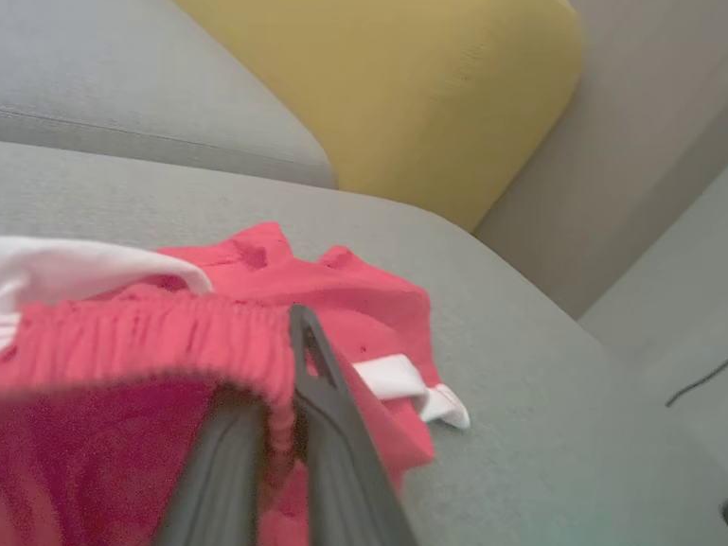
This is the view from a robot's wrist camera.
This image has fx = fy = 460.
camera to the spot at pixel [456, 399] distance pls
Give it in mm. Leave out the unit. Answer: 278
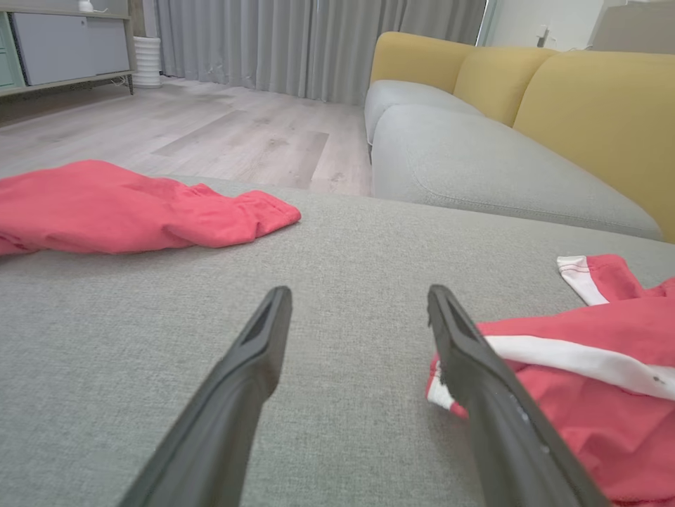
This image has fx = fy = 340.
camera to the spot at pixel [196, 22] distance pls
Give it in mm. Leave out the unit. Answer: 3368
